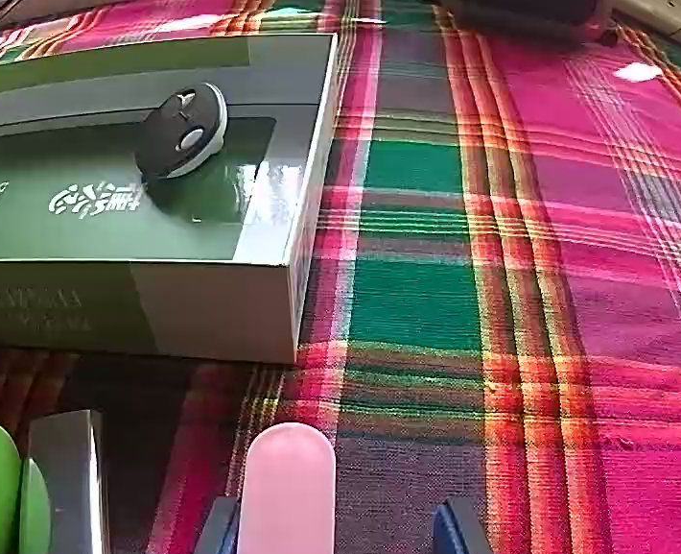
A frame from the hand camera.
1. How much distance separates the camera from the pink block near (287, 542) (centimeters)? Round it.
10 cm
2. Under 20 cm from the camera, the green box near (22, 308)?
yes
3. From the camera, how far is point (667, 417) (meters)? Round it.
0.14 m
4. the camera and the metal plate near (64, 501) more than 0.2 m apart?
no
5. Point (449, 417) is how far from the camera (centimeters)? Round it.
14 cm
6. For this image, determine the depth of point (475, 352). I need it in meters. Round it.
0.16 m
